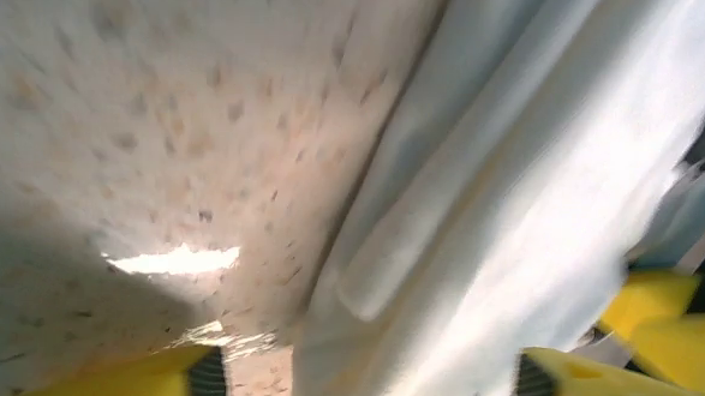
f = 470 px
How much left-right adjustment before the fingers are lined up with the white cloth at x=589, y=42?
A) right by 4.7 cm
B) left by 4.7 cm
A
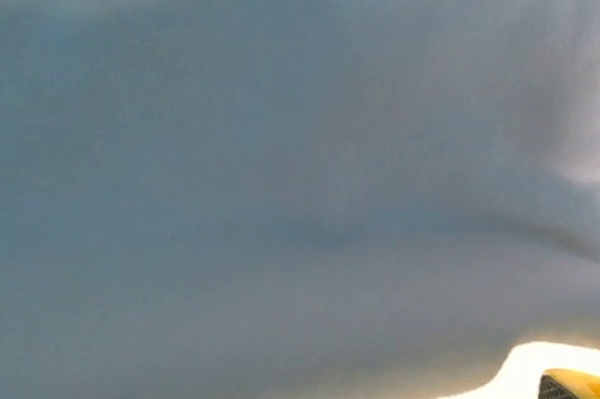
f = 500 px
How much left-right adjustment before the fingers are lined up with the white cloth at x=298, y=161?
Left by 1.0 cm
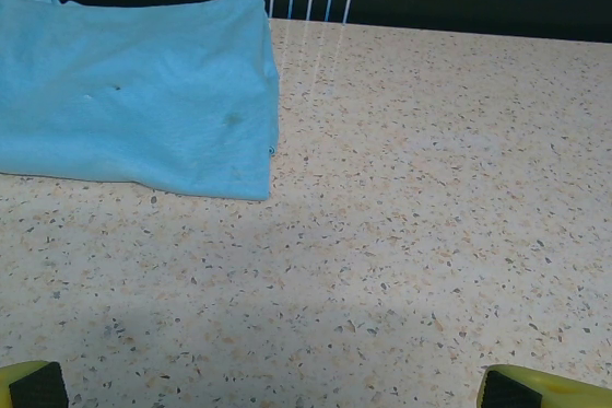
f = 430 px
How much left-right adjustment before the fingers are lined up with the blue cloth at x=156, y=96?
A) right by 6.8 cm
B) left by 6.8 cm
B
